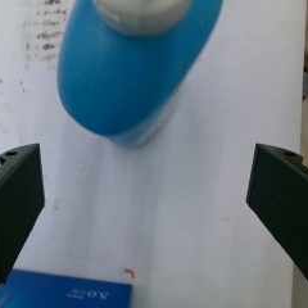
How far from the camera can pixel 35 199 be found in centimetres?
9.5

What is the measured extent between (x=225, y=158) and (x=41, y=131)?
0.575 ft

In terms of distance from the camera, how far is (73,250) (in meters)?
0.258

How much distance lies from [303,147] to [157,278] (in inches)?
10.14

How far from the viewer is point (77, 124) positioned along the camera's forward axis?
26.1cm

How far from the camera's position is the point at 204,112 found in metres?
0.265

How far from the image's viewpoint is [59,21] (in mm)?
262

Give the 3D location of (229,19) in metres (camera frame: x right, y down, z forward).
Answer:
(0.069, -0.125, 0.267)

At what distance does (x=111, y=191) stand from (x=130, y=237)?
0.047 meters

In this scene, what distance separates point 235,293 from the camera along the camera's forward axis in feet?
0.861

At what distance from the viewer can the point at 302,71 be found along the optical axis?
269 mm

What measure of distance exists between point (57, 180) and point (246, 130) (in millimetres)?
184

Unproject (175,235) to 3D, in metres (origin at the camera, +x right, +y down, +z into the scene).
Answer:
(0.019, 0.076, 0.262)

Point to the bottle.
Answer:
(132, 77)

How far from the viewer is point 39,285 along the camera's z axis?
23.1cm

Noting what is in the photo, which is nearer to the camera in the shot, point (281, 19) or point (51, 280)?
point (51, 280)
